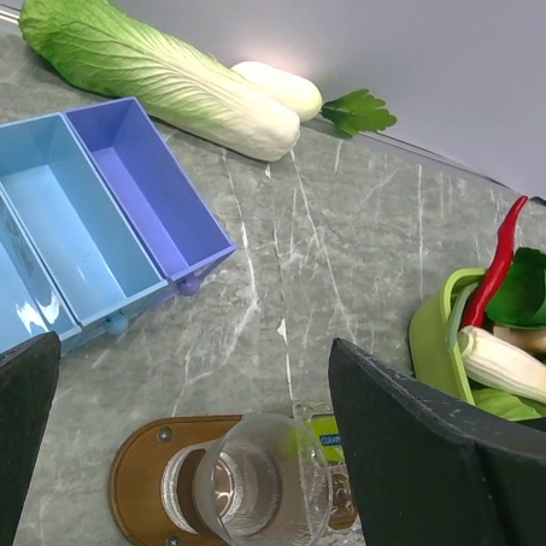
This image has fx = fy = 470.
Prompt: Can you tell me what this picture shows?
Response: A gripper's dark fingers reach over a grey marble-look surface with blue and purple bins, a clear cup on a brown holder, and assorted vegetables, some of them in a green container.

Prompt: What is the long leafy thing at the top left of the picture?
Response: A napa cabbage

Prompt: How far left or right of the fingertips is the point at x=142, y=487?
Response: 4.5 centimetres to the left

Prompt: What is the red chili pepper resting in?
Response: A green container

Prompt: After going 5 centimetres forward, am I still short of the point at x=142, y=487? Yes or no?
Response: no

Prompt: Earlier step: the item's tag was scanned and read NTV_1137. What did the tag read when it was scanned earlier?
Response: NTV_1137

